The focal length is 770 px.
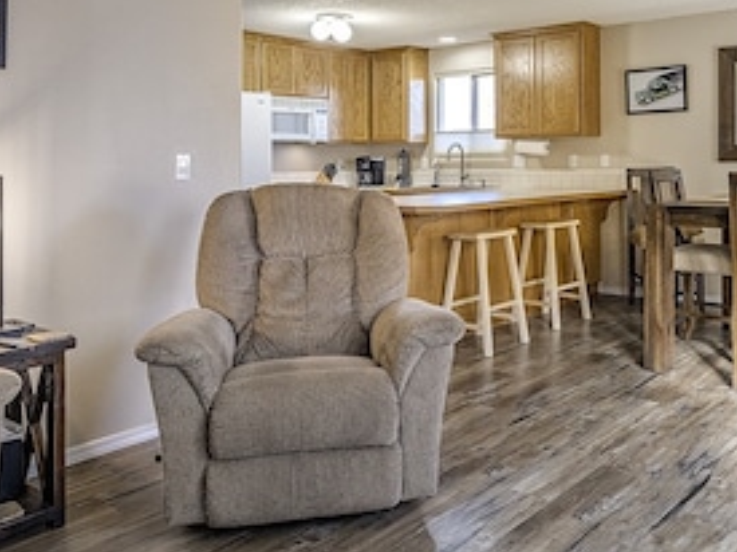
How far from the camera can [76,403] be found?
3171 millimetres

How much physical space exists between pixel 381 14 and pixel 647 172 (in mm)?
2433

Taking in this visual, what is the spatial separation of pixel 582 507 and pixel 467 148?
5118mm

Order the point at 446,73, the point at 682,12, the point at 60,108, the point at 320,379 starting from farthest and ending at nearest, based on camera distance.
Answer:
the point at 446,73 → the point at 682,12 → the point at 60,108 → the point at 320,379

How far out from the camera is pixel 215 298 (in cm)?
288

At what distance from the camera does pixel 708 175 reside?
5.59 m

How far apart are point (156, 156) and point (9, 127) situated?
0.60 metres

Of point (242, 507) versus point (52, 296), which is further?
point (52, 296)

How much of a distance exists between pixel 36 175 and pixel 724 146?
4.67 metres

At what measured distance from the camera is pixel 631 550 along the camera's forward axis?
2285mm

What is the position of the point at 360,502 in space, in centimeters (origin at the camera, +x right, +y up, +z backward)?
(-1, -68, -249)

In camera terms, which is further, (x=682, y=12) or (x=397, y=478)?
(x=682, y=12)

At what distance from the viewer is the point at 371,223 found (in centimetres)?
297

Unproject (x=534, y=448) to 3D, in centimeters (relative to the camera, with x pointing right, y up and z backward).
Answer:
(66, -66, -308)

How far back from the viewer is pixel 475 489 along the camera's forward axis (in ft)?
8.99

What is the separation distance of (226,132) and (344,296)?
1.11 metres

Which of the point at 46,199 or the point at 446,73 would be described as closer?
the point at 46,199

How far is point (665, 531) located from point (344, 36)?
3950mm

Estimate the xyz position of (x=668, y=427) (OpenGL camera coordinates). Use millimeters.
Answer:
(1273, -623, -3236)

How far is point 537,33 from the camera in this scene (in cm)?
613

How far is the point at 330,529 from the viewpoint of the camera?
2.50 metres

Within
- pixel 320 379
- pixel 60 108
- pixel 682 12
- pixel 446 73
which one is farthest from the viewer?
pixel 446 73

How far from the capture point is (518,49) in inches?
247
